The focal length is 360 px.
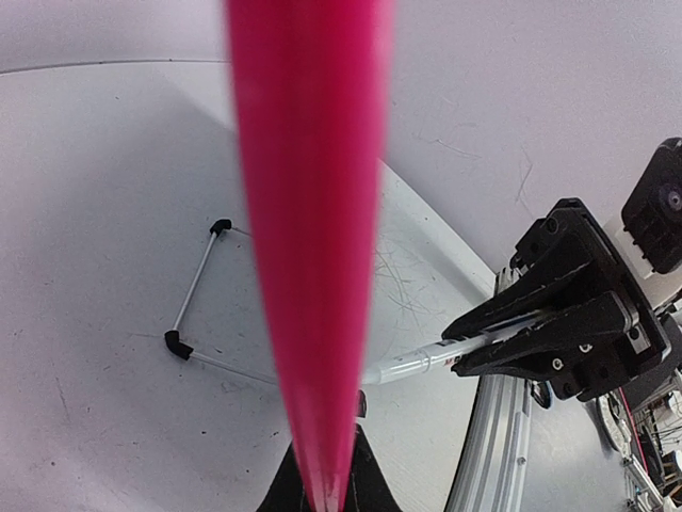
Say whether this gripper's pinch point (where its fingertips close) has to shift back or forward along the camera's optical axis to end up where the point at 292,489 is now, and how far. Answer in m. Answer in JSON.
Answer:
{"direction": "back", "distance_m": 0.033}

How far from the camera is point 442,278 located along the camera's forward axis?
564mm

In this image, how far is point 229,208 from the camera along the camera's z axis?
1.270 feet

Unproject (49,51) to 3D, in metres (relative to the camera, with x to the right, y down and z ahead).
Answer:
(-0.401, -0.280, 0.352)

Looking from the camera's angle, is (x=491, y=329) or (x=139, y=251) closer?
(x=491, y=329)

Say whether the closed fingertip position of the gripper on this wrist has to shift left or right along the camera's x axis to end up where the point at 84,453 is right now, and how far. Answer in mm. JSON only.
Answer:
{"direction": "left", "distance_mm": 153}

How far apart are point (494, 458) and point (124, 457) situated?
14.75 inches

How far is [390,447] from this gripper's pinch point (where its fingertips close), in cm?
24.8

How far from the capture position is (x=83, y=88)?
0.37m

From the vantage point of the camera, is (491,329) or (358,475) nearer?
(358,475)

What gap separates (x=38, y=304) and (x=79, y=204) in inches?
4.30

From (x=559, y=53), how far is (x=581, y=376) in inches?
26.14

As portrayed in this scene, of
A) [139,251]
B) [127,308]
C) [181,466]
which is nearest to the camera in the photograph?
[181,466]

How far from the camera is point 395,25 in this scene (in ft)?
2.18

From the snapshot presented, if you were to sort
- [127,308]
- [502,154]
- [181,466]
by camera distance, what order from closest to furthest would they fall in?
1. [181,466]
2. [127,308]
3. [502,154]

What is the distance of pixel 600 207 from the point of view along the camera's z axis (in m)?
0.60

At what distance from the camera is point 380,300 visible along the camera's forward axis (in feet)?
1.43

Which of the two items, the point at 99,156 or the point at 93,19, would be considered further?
the point at 93,19

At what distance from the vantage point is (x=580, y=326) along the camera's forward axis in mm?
123

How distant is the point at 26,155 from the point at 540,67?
81.3 cm

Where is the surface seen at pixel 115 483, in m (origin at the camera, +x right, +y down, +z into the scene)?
(-0.132, 0.143, 0.162)

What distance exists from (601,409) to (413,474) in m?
0.58

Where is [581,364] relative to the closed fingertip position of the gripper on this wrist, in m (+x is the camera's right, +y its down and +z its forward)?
(0.128, 0.007, 0.057)

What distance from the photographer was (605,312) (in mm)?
122

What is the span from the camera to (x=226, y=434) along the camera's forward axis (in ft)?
0.75

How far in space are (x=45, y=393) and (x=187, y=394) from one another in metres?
0.10

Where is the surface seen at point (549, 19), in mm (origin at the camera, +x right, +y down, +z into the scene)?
(420, -442, 516)
